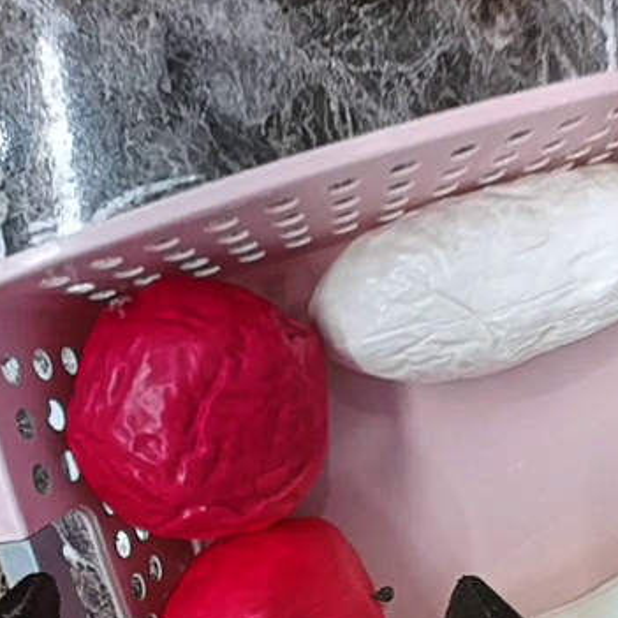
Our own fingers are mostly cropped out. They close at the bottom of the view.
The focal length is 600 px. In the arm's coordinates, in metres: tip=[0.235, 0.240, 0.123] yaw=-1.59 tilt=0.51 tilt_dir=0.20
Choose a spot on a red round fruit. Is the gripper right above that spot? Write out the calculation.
Red round fruit: pixel (199, 435)
Where the gripper would land: (279, 518)
Error right in the image ≈ -0.017 m
Error up in the image ≈ 0.024 m
Image right, in the arm's axes = (cos(yaw), sin(yaw)) = (cos(-1.59), sin(-1.59)) = (-0.019, -1.000)
Image up, in the arm's axes = (-sin(yaw), cos(yaw)) = (1.000, -0.019)
Move = error right × image right + error up × image up = -0.017 × (-0.019, -1.000) + 0.024 × (1.000, -0.019) = (0.024, 0.017) m
Goal = tip + move = (0.235, 0.240) + (0.024, 0.017) = (0.259, 0.257) m
Length of the move = √(0.024² + 0.017²) = 0.029 m
Lined up (within 0.02 m)? 0.029 ≥ 0.02, so no
